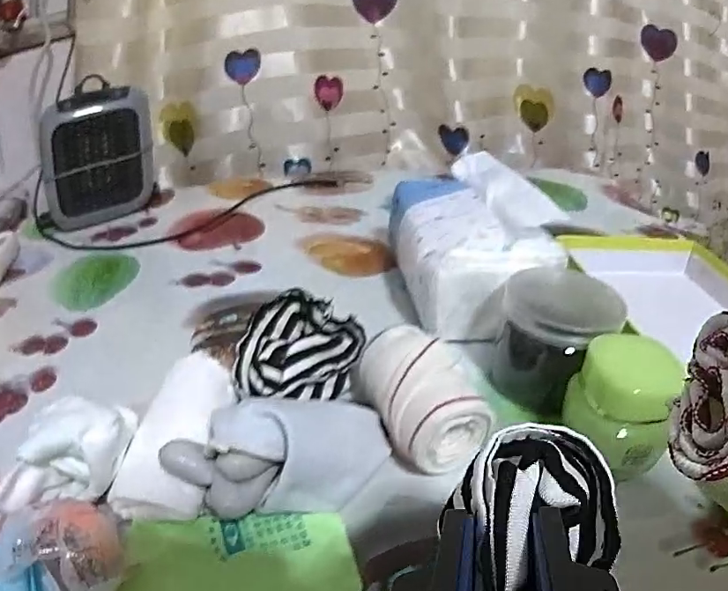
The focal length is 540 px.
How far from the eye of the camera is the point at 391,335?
27.3 cm

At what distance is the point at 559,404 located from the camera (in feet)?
0.914

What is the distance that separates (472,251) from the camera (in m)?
0.313

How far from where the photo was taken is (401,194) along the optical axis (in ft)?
1.331

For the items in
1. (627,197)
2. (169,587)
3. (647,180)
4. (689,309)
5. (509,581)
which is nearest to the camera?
(509,581)

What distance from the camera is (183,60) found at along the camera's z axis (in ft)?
2.020

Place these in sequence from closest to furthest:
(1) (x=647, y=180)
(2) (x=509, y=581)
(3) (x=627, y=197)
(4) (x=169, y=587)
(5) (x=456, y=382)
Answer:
(2) (x=509, y=581), (4) (x=169, y=587), (5) (x=456, y=382), (3) (x=627, y=197), (1) (x=647, y=180)

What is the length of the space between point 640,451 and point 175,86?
25.63 inches

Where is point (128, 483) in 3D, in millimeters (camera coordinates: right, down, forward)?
(-110, 77, 219)

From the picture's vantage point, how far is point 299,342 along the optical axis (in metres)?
0.288

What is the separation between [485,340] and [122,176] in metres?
0.402

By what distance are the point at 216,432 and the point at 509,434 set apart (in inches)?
5.07

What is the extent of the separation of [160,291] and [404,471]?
0.246 m

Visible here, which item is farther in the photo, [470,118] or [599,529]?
[470,118]

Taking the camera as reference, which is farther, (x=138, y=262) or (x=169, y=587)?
(x=138, y=262)

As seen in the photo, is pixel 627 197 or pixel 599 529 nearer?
pixel 599 529

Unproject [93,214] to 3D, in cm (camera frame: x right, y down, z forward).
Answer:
(-28.2, -9.1, 51.1)

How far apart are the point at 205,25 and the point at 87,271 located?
0.348 metres

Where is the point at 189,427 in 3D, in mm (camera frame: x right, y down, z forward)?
(-87, 60, 251)

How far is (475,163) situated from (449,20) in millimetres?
366

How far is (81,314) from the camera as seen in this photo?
0.375 metres

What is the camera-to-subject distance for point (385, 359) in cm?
26.3

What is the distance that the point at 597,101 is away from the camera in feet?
2.358
